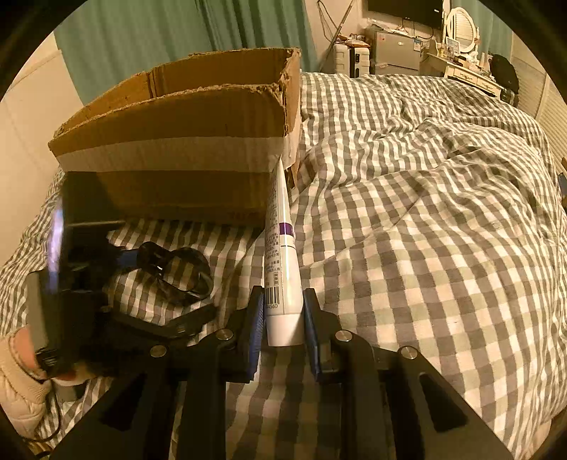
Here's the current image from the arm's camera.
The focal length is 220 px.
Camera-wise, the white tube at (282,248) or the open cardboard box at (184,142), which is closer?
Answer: Between the white tube at (282,248) and the open cardboard box at (184,142), the one closer to the camera is the white tube.
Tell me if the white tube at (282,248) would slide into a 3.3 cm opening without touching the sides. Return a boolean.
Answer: true
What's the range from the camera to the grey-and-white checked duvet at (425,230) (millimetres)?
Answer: The grey-and-white checked duvet at (425,230) sits 135 mm from the camera.
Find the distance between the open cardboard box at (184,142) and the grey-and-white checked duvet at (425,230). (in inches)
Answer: The open cardboard box at (184,142) and the grey-and-white checked duvet at (425,230) are 7.3 in apart.
